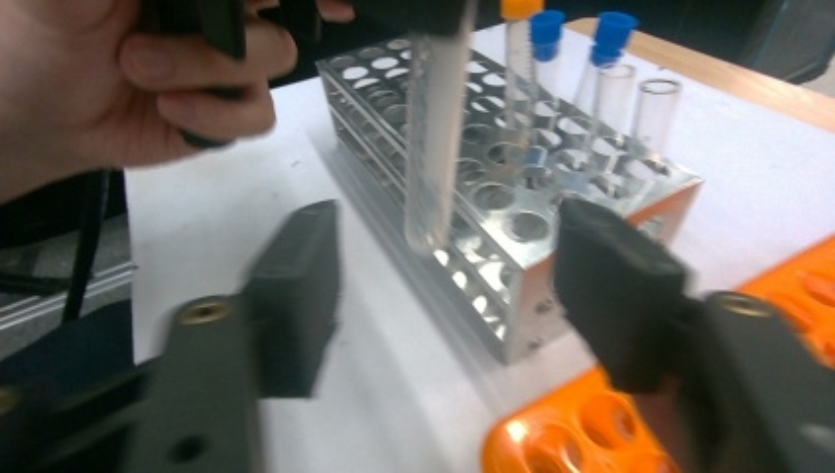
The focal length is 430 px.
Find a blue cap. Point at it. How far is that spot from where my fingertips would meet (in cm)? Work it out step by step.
Where the fingertips would meet: pixel (450, 261), depth ≈ 11.2 cm
Blue cap: pixel (615, 24), depth ≈ 18.6 cm
Forward = object depth - fingertip depth = 18.6 - 11.2 = 7.4 cm
Right of the fingertips ≈ 7.8 cm
Down from the fingertips ≈ -9.9 cm
Distance = √(forward² + right² + down²) = √(7.4² + 7.8² + (-9.9)²) = 14.6 cm
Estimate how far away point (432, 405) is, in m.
0.20
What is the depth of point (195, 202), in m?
0.33
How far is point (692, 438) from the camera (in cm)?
6.6
